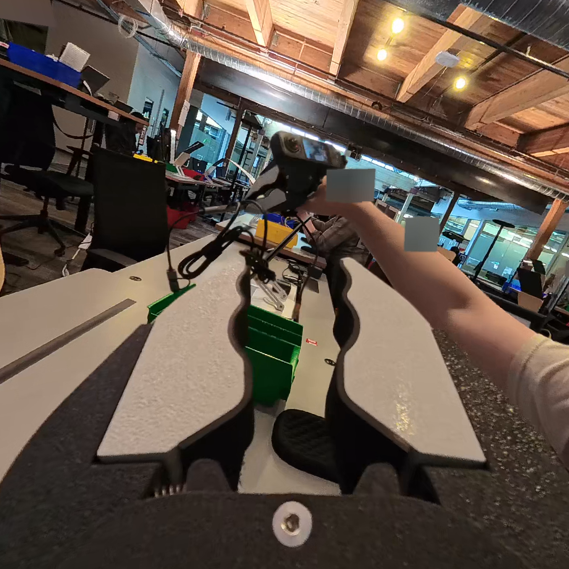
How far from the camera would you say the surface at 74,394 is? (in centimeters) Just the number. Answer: 7.4
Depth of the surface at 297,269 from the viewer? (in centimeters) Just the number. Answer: 189.7
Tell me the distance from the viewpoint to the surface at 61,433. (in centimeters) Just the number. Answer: 6.6
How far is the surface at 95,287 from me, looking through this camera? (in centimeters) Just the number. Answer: 84.1
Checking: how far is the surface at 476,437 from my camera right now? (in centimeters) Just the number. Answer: 6.4
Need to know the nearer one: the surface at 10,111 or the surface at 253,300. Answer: surface at 253,300
